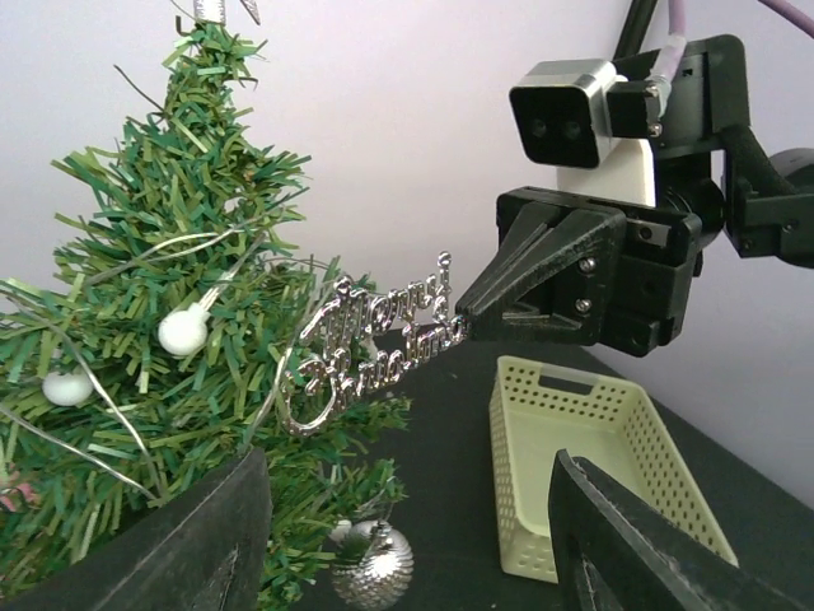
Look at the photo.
Looking at the image, how far left or right of the fingertips is the silver glitter ball near 372,573?
Roughly 0.022 m left.
Estimate the distance from the fingertips to the white bead near 182,331.
Distance is 0.109 m.
Based on the wrist camera, what up or down move of the end effector aligns it with the silver glitter ball near 372,573?
Shift 0.175 m down to line up.
